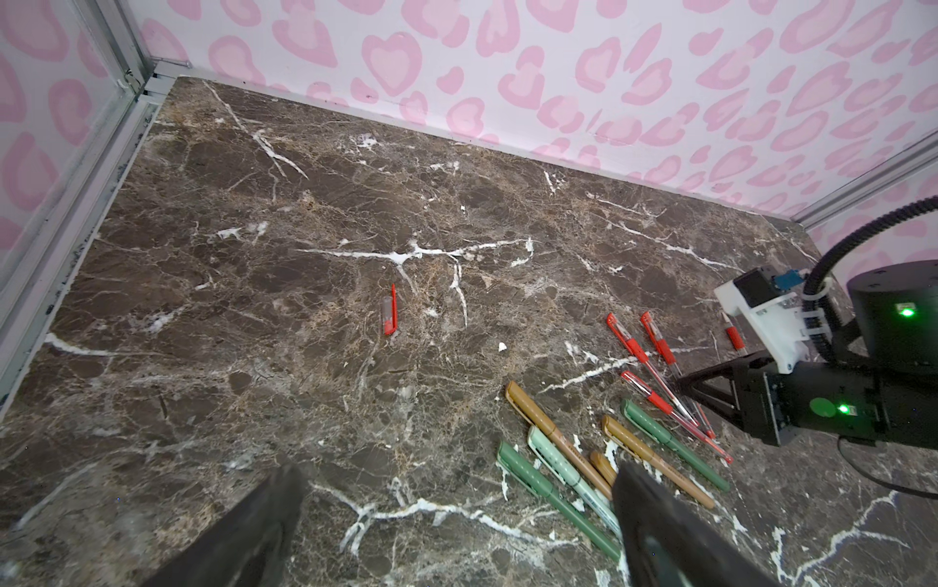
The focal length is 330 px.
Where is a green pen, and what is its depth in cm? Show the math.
Position in the image: (633, 412)
Endpoints: (621, 404), (728, 489)
Span in the image = sqrt((728 - 621)^2 + (489 - 404)^2) = 137 px
Actual span: about 14.5 cm
Distance = focal length * actual span / span in the image = 330 * 14.5 / 137 = 34.9 cm
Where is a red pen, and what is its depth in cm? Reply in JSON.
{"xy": [627, 339], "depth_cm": 39.9}
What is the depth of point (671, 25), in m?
0.403
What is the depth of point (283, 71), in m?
0.419
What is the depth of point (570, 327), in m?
0.390
